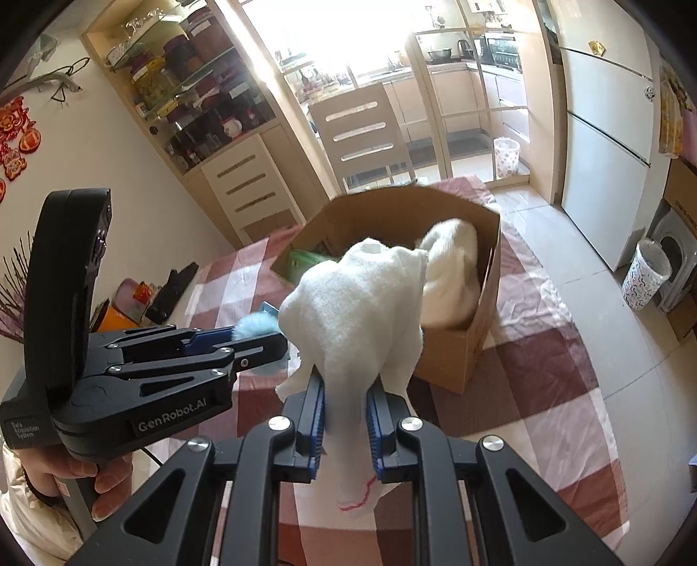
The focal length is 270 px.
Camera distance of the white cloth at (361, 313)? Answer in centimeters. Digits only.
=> 10.8
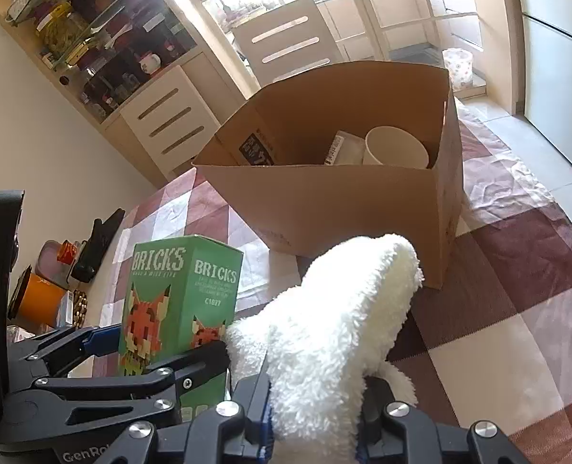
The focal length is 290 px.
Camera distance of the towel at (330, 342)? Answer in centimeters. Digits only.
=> 9.1
